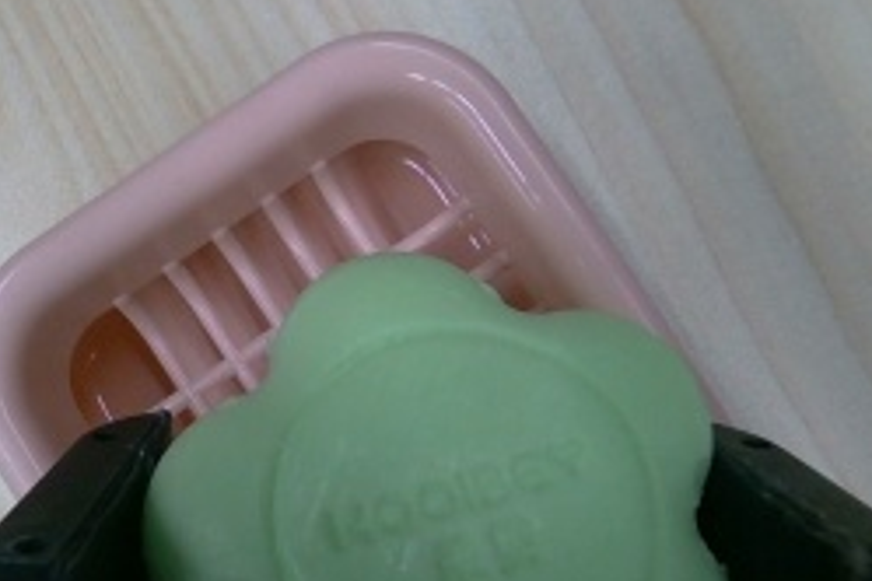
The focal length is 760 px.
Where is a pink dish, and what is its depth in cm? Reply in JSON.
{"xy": [376, 155], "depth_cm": 11.1}
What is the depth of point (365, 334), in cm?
7.3
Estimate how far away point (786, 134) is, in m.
0.127
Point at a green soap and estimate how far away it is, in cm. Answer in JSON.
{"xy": [428, 554], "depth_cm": 6.9}
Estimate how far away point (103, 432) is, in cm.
10.0
